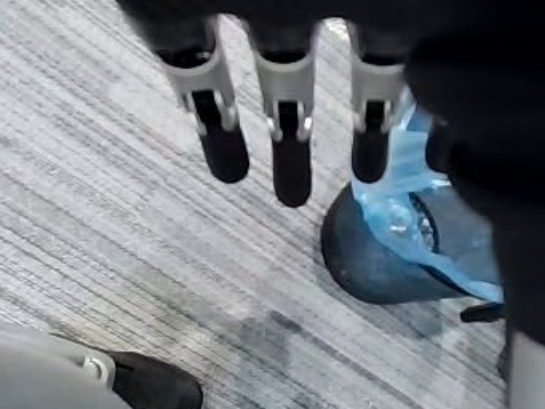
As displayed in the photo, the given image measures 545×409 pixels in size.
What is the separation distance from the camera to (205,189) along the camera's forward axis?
0.595 m

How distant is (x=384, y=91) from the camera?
144mm

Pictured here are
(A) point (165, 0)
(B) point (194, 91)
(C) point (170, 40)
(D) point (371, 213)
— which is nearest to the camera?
(A) point (165, 0)

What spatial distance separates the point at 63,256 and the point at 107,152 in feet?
0.411

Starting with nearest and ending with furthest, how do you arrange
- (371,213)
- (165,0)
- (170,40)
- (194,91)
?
(165,0) < (170,40) < (194,91) < (371,213)

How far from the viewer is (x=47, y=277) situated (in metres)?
0.533

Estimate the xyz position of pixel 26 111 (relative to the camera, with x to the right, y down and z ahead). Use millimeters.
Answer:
(-257, -95, 583)

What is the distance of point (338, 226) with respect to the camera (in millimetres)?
564

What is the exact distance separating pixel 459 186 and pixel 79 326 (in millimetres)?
528

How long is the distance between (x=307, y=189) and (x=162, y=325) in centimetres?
41.7

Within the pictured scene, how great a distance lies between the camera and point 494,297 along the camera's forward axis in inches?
14.52

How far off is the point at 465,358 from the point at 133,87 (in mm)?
537

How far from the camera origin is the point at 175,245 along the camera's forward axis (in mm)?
569

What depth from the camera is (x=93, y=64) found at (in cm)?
61.3

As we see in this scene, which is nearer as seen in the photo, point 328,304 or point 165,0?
point 165,0

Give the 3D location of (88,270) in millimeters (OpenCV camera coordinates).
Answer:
(-192, 73, 543)

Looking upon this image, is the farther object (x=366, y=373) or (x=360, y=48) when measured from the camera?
(x=366, y=373)

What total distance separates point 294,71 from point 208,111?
36 millimetres

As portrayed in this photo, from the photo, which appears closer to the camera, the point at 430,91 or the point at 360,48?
the point at 430,91

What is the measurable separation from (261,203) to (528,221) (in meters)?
0.550

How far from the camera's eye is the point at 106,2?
0.638 meters

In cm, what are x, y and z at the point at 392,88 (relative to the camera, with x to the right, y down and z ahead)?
(3.5, -3.3, 14.2)

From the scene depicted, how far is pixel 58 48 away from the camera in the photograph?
0.610 metres
